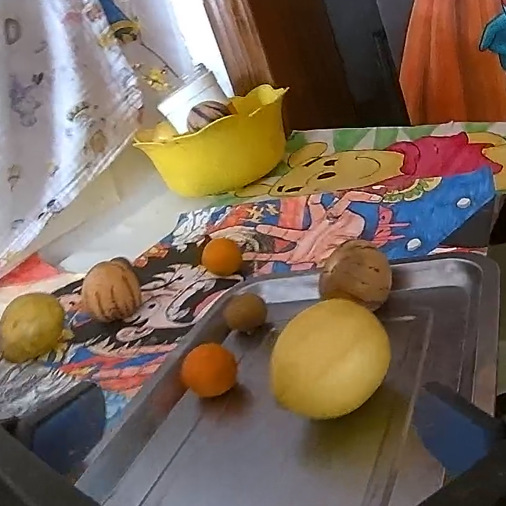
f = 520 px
1. Viewing this photo on a small screen that starts at the top and scrolls down, which of the small brown fruit at (356, 271) or the yellow lemon at (329, 359) comes into view first?
the small brown fruit
2. In top-left-origin pixel coordinates, is the y of the small brown fruit at (356, 271) minus the y of the yellow lemon at (329, 359) negative or positive?
negative
3. Would the NumPy slice img[:, :img.shape[1] // 2] include the yellow lemon at (329, 359)?
no
4. Pushing the small brown fruit at (356, 271) from its right side in the image, would it travel toward the middle or the edge of the photo?
the middle
5. Pushing it away from the image centre, which direction does the small brown fruit at (356, 271) go: left or right?
right
